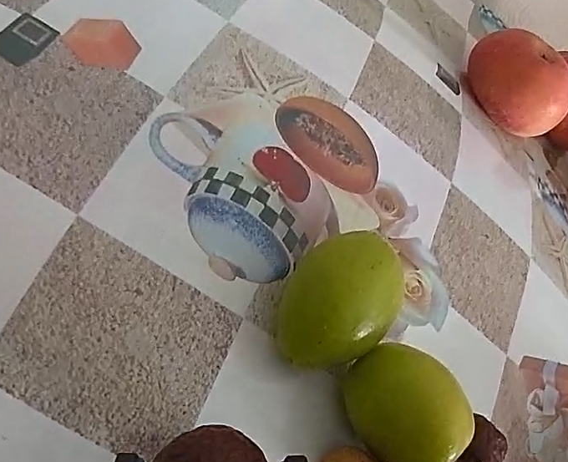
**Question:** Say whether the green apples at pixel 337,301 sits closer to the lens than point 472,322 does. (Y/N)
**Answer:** Y

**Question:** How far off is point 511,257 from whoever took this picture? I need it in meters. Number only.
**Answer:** 0.26

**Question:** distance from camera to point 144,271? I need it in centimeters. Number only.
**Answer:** 16

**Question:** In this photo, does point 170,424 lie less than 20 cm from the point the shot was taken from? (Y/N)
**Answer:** Y

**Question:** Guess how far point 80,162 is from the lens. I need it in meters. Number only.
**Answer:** 0.17

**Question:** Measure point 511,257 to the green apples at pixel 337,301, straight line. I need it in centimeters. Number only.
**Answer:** 15

